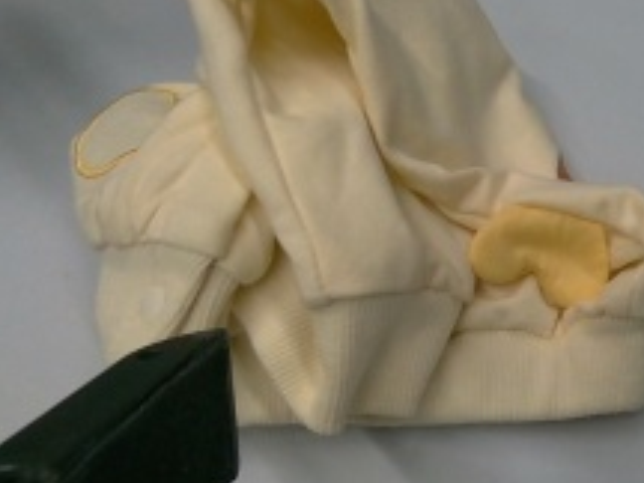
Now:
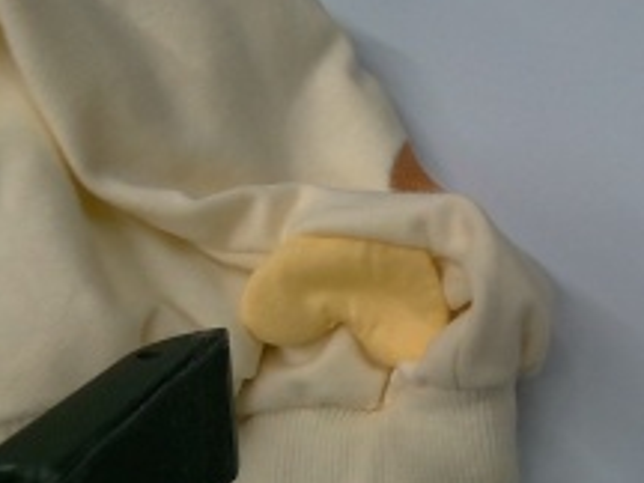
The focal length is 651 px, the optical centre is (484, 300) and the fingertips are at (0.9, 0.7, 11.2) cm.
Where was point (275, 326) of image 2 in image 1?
[492, 267]
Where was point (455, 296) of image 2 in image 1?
[620, 259]
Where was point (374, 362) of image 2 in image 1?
[550, 302]
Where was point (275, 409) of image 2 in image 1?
[481, 328]
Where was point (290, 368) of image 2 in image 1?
[493, 300]
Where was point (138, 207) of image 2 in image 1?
[412, 173]
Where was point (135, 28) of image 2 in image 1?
[407, 48]
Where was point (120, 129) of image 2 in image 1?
[404, 118]
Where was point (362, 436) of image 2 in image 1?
[543, 352]
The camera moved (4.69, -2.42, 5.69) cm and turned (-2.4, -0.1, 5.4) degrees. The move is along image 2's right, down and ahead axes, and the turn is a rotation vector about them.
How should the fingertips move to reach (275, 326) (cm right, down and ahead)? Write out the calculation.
Same point in image 1: (492, 267)
Lens distortion: small
With the camera's turn undone = (492, 267) rotated by (2.4, 0.1, -5.4) degrees = (489, 239)
Parallax in x = 489 - 275 = 214 px
Pixels from centre = 489 - 484 = 5 px
Depth = (focal length · move right - pixels from centre · move ahead) / parallax = (651 · 4.69 - 5 · 5.69) / 214 = (3053.19 - 28.45) / 214 = 3024.74 / 214 = 14.1 cm
Right of the camera = (x - centre x) · depth / focal length = (275 - 484) · 14.1 / 651 = -4.5 cm
Down from the camera = (y - centre y) · depth / focal length = (326 - 300) · 14.1 / 651 = 0.6 cm
From the fingertips = (right, down, depth) - fingertips = (-4.5, 0.6, 14.1) - (0.9, 0.7, 11.2) = (-5.4, -0.1, 2.9) cm
Between the fingers? no
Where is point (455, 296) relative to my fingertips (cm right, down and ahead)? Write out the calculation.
Same point in image 1: (620, 259)
Lens distortion: small
With the camera's turn undone = (620, 259) rotated by (2.4, 0.1, -5.4) degrees = (616, 219)
Parallax in x = 616 - 455 = 161 px
Pixels from centre = 616 - 484 = 132 px
Depth = (focal length · move right - pixels from centre · move ahead) / parallax = (651 · 4.69 - 132 · 5.69) / 161 = (3053.19 - 751.08) / 161 = 2302.11 / 161 = 14.3 cm
Right of the camera = (x - centre x) · depth / focal length = (455 - 484) · 14.3 / 651 = -0.6 cm
Down from the camera = (y - centre y) · depth / focal length = (296 - 300) · 14.3 / 651 = -0.1 cm
From the fingertips = (right, down, depth) - fingertips = (-0.6, -0.1, 14.3) - (0.9, 0.7, 11.2) = (-1.5, -0.8, 3.1) cm
Between the fingers? no
